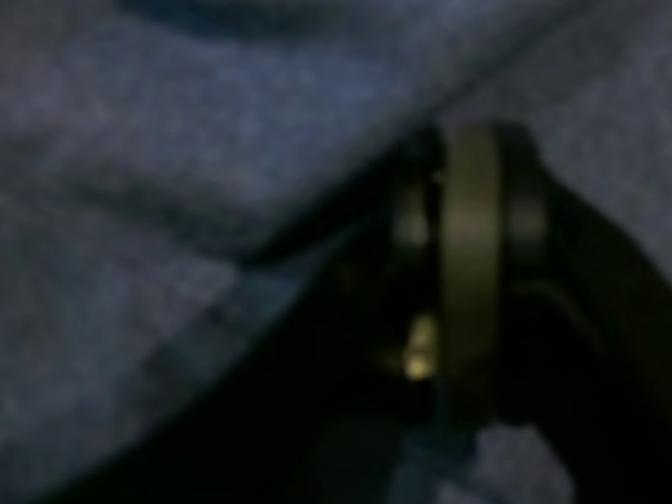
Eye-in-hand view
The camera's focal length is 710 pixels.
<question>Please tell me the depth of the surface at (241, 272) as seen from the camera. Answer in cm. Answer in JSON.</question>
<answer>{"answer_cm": 11.6}</answer>
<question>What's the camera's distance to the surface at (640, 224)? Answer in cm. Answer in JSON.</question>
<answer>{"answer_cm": 11.1}</answer>
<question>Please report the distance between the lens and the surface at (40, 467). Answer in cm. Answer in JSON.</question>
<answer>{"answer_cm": 11.6}</answer>
